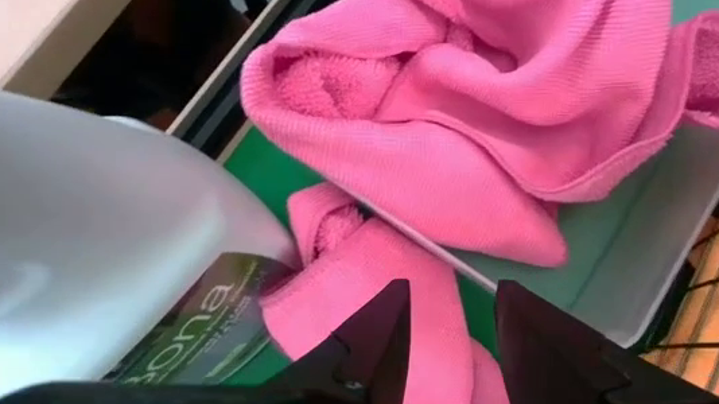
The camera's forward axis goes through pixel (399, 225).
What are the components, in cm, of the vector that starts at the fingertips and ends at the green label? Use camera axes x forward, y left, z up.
(4.6, 7.8, -2.1)
